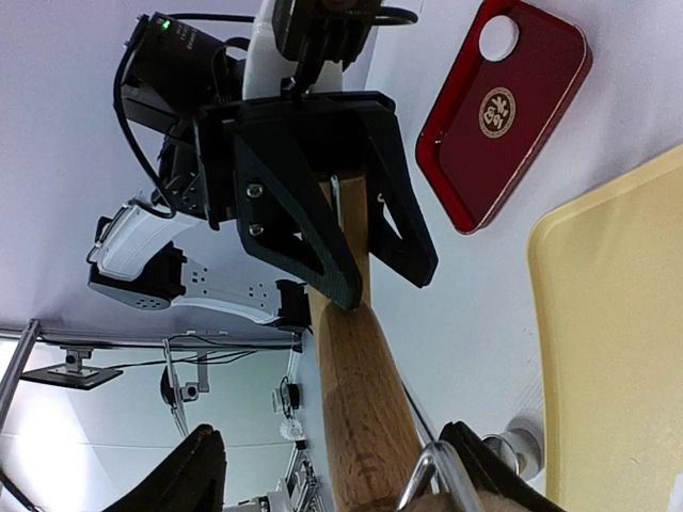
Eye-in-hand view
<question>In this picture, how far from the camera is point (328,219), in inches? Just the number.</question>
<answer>5.0</answer>
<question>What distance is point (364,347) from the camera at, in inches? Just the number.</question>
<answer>4.6</answer>
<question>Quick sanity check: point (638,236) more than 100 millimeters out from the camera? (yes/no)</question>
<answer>Yes</answer>
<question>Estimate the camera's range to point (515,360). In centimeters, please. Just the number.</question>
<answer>31.2</answer>
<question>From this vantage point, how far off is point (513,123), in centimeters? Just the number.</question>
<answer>31.8</answer>
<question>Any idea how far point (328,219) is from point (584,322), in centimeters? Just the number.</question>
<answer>23.9</answer>
